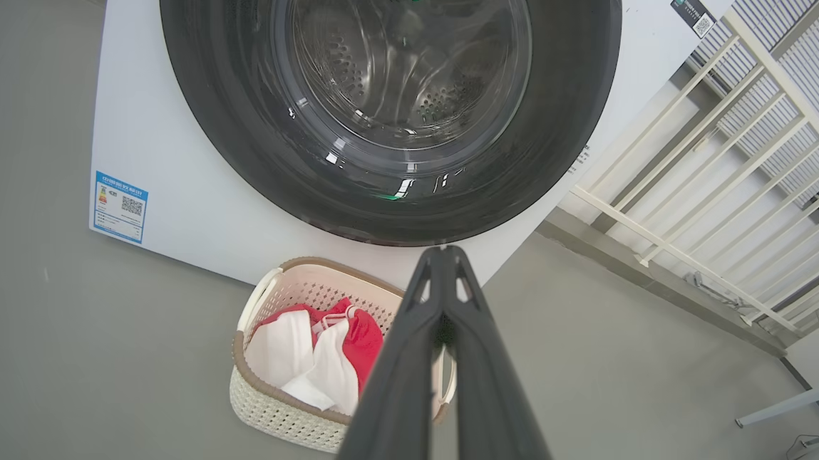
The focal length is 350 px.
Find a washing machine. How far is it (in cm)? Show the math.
Location: (366, 99)
Edges: (95, 116), (633, 116)
Size in the image = 633 - 95 = 538 px
Actual size ≈ 69.0 cm
Depth = focal length * actual size / size in the image = 350 * 69.0 / 538 = 44.9 cm
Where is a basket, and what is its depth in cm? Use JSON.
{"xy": [313, 280], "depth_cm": 56.2}
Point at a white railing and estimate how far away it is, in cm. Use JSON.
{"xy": [765, 283], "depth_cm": 203.4}
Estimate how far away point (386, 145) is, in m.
0.490
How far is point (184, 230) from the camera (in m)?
0.510
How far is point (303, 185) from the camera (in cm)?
45.0
